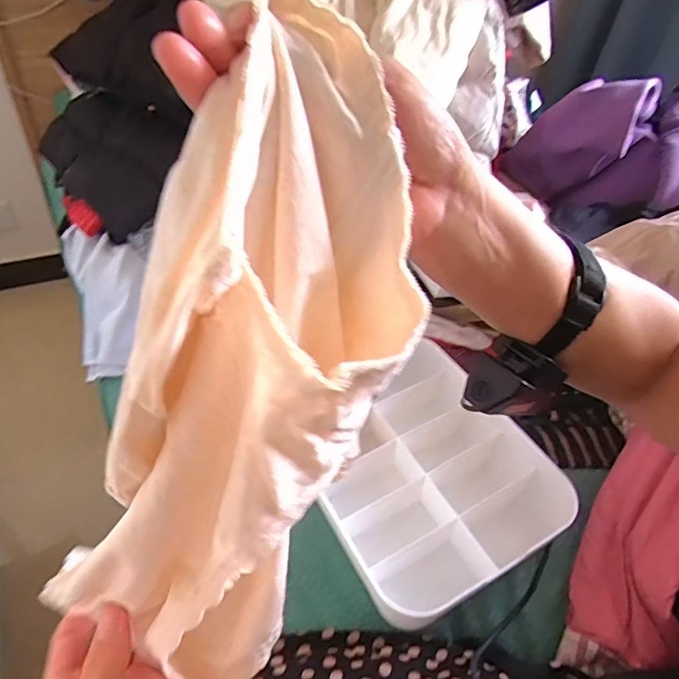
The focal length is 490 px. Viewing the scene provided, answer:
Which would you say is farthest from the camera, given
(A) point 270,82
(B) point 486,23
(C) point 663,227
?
(B) point 486,23

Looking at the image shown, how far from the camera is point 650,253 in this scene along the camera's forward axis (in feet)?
2.005

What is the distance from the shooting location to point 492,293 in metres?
0.256

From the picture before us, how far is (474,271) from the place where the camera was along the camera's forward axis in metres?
0.243

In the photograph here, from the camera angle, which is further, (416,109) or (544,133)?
(544,133)

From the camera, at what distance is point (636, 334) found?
29.7 centimetres

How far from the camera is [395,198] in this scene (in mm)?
202

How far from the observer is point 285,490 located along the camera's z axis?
0.201 m

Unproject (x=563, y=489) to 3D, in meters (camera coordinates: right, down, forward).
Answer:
(0.243, 0.163, 0.529)

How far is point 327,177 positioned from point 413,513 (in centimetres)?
47.5

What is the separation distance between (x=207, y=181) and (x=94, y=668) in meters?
0.230

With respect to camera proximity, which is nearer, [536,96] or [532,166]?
[532,166]

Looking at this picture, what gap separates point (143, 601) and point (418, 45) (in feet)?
2.565

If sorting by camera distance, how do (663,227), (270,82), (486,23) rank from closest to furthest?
(270,82)
(663,227)
(486,23)

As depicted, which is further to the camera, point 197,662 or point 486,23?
point 486,23

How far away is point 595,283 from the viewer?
0.275 metres

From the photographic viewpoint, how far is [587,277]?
0.273 m

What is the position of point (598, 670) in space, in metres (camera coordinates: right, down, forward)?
(0.245, 0.313, 0.459)

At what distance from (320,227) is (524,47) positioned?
940 millimetres

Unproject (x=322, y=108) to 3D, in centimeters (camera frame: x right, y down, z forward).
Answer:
(-0.7, -9.0, 19.0)

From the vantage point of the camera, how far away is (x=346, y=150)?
7.74 inches

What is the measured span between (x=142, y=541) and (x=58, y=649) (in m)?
0.129

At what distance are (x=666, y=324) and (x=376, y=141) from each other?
23.1 cm
